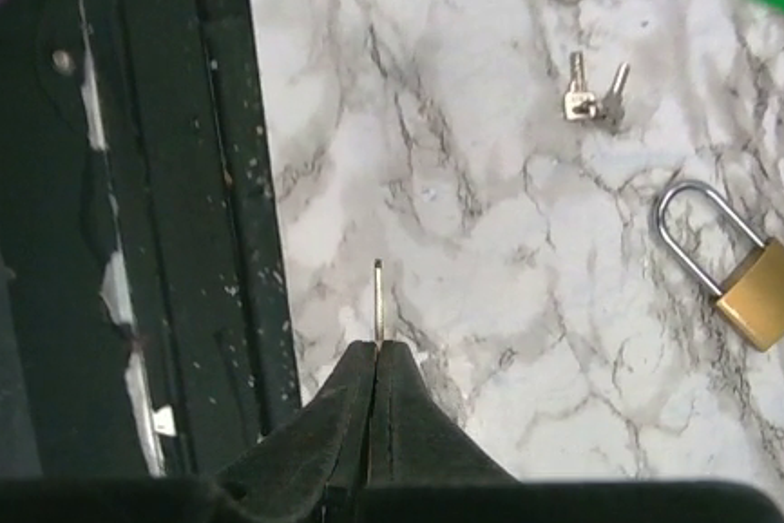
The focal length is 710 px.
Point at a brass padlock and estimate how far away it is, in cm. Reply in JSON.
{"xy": [770, 292], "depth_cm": 43.0}
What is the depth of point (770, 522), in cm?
3.3
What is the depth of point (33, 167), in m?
0.38
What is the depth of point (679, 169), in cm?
43.6
